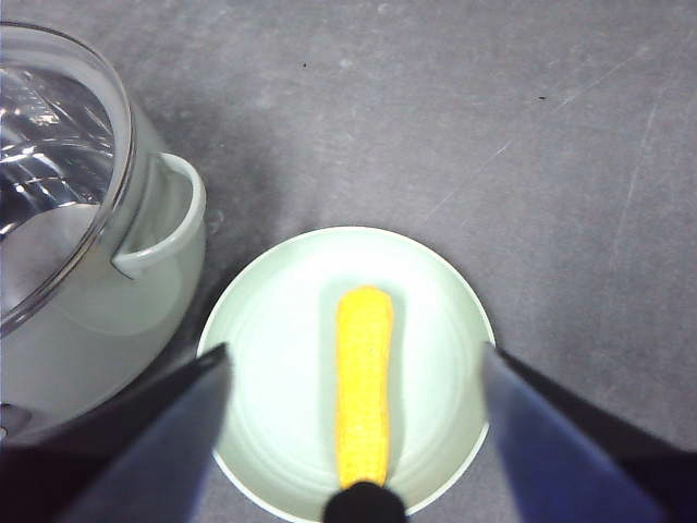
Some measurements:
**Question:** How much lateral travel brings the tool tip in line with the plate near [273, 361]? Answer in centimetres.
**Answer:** Left by 6 centimetres

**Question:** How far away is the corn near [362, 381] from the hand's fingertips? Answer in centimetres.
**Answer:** Around 18 centimetres

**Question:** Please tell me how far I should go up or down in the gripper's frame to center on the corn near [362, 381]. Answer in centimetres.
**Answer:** Down by 11 centimetres

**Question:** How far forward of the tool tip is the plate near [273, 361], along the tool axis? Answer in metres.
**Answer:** Around 0.19 metres

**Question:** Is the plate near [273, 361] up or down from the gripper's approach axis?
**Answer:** Down

